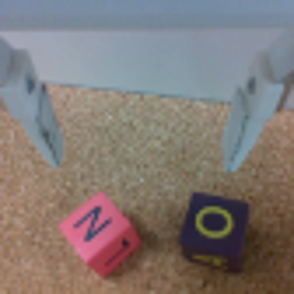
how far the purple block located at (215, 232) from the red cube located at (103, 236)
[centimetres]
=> 6.7 centimetres
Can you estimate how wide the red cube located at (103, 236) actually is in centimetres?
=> 3.3 centimetres
